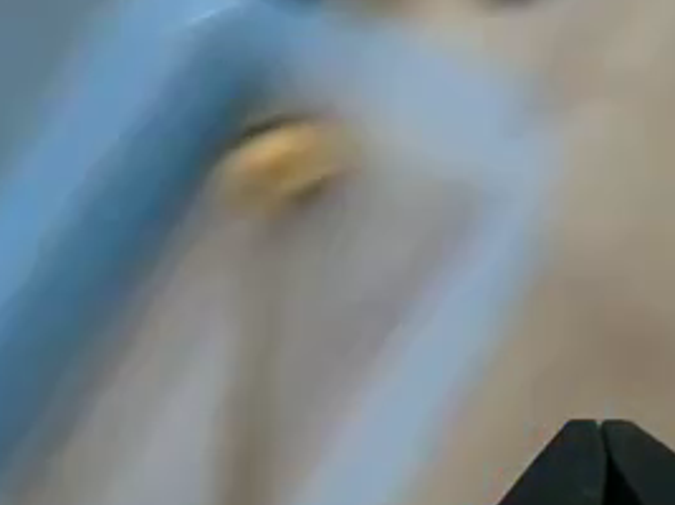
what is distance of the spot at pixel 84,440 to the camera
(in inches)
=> 11.1
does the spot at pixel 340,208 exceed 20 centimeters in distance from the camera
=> Yes.
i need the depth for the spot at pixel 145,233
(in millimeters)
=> 286
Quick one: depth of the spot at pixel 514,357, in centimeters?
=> 24.0
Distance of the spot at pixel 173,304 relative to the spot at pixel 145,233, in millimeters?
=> 24
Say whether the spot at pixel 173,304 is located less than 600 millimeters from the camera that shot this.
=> Yes.
